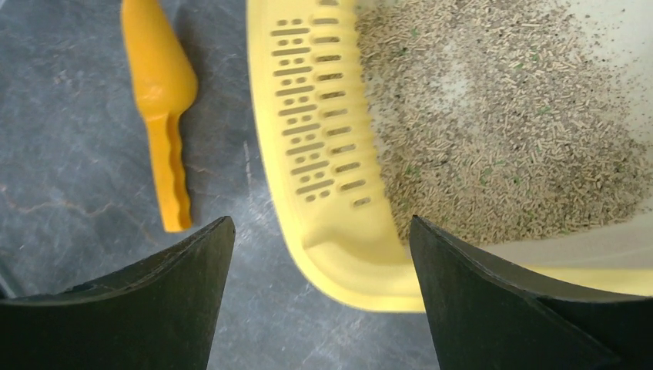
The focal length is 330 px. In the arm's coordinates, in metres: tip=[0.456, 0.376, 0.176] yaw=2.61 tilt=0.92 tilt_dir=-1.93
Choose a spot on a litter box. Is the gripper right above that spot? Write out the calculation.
Litter box: pixel (349, 254)
Going straight down, the gripper lands at: (344, 214)
Offset right in the picture ≈ 0.005 m
Offset up in the picture ≈ -0.024 m
Picture right, in the arm's axes = (cos(yaw), sin(yaw)) = (cos(2.61), sin(2.61)) = (-0.862, 0.507)
Picture up, in the arm's axes = (-sin(yaw), cos(yaw)) = (-0.507, -0.862)
Move = offset right × picture right + offset up × picture up = 0.005 × (-0.862, 0.507) + (-0.024) × (-0.507, -0.862) = (0.008, 0.023) m
Target = tip + move = (0.456, 0.376) + (0.008, 0.023) = (0.464, 0.399) m
Length of the move = √(0.008² + 0.023²) = 0.024 m
Lined up (within 0.02 m)? 0.024 ≥ 0.02, so no
